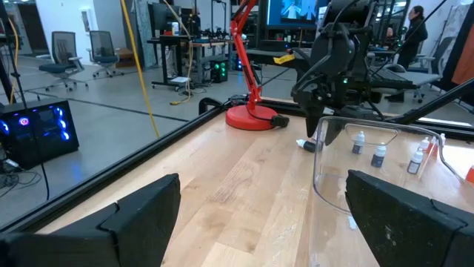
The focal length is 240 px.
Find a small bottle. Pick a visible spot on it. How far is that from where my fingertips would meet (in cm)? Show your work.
Where the fingertips would meet: at (261, 178), depth: about 11.0 cm
Small bottle: at (417, 158), depth: about 45.0 cm
Ahead = object depth - fingertip depth = 45.0 - 11.0 = 34.0 cm
Right of the fingertips: about 32.8 cm
Down from the fingertips: about 2.3 cm
Distance = sqrt(ahead^2 + right^2 + down^2) = sqrt(34.0^2 + 32.8^2 + 2.3^2) = 47.3 cm
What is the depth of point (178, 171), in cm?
42.6
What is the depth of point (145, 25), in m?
4.694
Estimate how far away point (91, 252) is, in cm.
5.2
